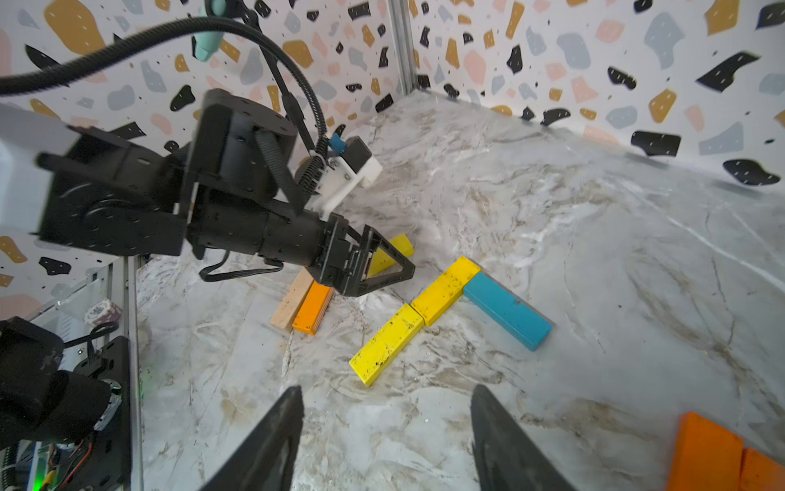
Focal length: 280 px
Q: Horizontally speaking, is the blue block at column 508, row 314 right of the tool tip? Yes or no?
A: Yes
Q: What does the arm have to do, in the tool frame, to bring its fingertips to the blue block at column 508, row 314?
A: 0.125 metres right / 0.103 metres down / 0.167 metres forward
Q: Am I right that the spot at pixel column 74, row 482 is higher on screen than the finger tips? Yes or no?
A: No
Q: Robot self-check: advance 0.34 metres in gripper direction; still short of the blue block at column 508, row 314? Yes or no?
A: No
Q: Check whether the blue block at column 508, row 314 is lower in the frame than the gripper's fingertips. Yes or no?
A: No
